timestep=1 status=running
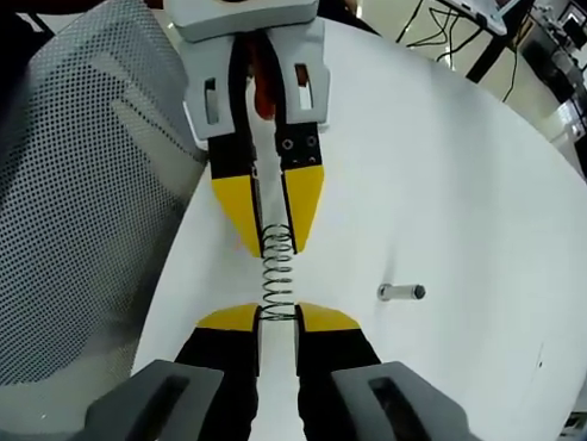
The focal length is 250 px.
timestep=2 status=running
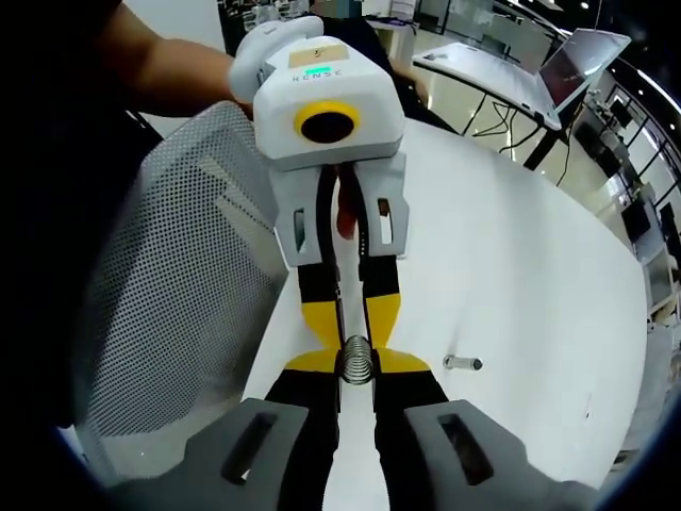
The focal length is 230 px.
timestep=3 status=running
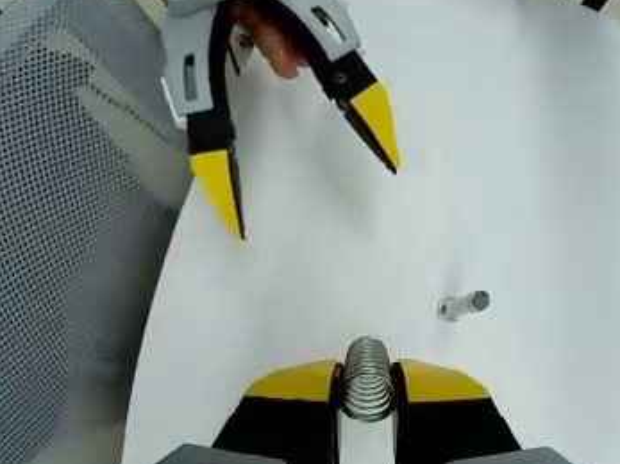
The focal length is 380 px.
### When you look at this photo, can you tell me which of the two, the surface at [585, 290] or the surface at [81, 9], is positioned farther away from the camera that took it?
the surface at [585, 290]

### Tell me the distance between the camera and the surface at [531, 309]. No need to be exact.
~23 centimeters

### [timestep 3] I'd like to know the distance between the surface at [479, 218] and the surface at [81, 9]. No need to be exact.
~31 centimeters

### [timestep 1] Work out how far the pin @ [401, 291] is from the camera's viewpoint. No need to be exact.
~18 centimeters

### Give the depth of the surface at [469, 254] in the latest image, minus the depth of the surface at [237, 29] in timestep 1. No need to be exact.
15 centimeters

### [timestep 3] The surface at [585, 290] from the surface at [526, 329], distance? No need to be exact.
~6 centimeters

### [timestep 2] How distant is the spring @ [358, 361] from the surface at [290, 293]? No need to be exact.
~15 centimeters

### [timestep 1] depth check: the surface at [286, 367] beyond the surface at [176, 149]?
no

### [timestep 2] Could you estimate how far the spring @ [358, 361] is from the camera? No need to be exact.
~11 centimeters

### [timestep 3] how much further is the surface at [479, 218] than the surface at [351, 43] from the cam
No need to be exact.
~7 centimeters

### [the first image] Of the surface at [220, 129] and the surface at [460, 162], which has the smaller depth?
the surface at [220, 129]

